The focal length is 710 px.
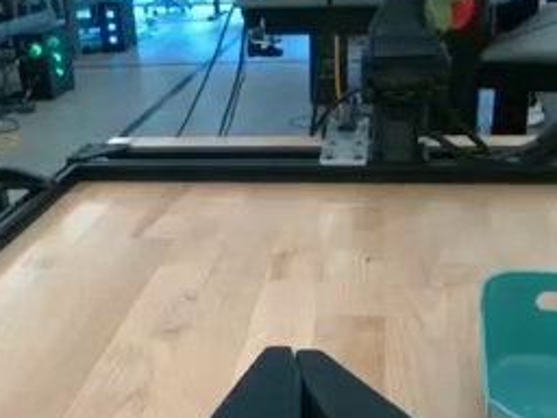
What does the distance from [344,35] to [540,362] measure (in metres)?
0.848

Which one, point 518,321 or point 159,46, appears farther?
point 159,46

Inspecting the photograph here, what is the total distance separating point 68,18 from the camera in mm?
5127

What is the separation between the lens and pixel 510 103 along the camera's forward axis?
44.49 inches

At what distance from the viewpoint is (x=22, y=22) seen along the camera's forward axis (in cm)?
481.1

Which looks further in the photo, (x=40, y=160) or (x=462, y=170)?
(x=40, y=160)

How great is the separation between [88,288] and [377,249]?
24.7 centimetres

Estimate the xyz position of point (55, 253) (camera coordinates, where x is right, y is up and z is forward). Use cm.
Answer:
(-20.4, -4.1, 63.1)

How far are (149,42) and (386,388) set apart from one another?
216.17 inches

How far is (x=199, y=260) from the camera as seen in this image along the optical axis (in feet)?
1.991

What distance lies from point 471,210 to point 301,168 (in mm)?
192

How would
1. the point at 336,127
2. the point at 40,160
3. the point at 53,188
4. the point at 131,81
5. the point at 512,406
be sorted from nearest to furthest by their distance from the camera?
the point at 512,406 → the point at 53,188 → the point at 336,127 → the point at 40,160 → the point at 131,81

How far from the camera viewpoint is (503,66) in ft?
3.598

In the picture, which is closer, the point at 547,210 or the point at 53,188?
the point at 547,210

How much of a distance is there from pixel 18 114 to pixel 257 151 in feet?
14.056

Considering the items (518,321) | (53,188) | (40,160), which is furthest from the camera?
(40,160)

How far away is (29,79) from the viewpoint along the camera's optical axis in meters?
4.978

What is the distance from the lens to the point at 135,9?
5.417 metres

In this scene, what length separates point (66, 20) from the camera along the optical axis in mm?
5120

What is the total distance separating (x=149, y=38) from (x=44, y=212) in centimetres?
513.5

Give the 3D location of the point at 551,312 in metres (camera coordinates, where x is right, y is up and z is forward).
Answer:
(0.169, -0.065, 0.443)

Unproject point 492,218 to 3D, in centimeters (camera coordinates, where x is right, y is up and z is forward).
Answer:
(19.8, -1.0, 66.7)

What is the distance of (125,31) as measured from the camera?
5286 millimetres
